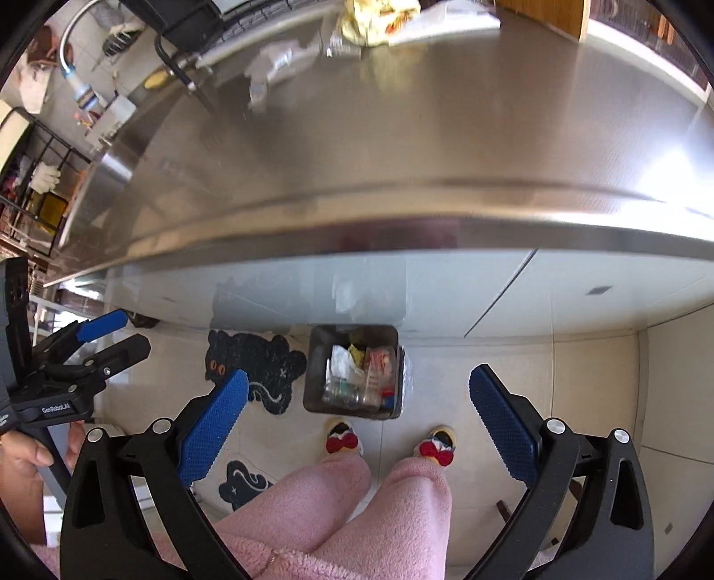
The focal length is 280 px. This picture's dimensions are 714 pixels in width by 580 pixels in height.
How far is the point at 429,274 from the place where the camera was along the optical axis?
226 mm

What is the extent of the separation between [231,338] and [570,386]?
1.36 metres

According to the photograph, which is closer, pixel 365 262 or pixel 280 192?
pixel 280 192

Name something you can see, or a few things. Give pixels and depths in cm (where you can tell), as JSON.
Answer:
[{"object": "black cat mat", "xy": [254, 365], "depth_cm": 104.3}, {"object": "dish rack", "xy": [187, 26]}, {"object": "bin", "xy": [312, 388], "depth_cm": 58.2}]

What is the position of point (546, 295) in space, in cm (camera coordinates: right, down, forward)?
(25.1, 0.3, 29.8)

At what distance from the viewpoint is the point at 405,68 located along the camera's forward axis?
16.7 cm

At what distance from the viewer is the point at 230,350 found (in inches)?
43.12

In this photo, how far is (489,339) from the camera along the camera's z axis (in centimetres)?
82.6

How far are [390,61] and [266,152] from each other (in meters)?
0.14

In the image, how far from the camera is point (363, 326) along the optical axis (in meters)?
0.59

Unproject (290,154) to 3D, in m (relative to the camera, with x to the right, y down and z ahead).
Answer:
(-0.044, -0.094, 0.165)

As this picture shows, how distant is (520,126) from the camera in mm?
125

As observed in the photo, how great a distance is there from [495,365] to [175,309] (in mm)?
976

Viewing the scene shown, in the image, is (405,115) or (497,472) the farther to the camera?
(497,472)

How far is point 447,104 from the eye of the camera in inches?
5.65

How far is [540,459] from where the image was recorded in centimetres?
5.2

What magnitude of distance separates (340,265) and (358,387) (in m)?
0.49

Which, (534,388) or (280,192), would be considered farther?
(534,388)
